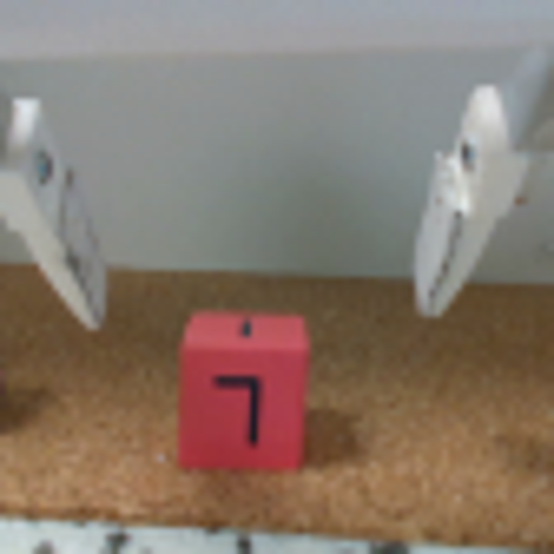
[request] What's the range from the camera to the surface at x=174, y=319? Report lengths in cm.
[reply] It's roughly 35.5cm from the lens.
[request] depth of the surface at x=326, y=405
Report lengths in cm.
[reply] Maybe 24.8cm.
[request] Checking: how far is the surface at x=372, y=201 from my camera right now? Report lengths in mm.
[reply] Around 477mm.
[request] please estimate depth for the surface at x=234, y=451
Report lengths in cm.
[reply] 19.8cm from the camera.
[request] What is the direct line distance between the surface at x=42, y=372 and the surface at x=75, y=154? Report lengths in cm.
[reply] approx 24.3cm
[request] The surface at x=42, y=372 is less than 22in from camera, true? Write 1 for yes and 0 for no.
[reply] 1
